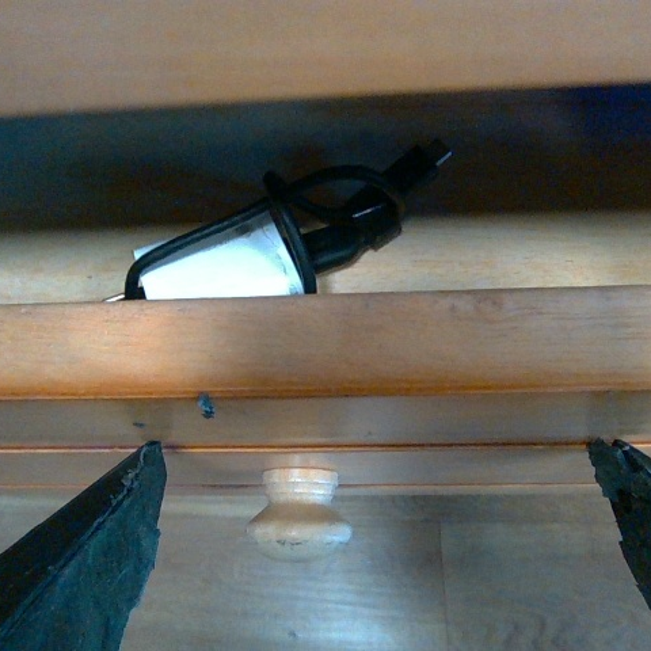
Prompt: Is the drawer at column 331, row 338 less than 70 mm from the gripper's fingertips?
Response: Yes

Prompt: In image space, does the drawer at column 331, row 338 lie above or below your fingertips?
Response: Above

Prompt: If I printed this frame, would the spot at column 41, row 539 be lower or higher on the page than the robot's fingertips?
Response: Lower

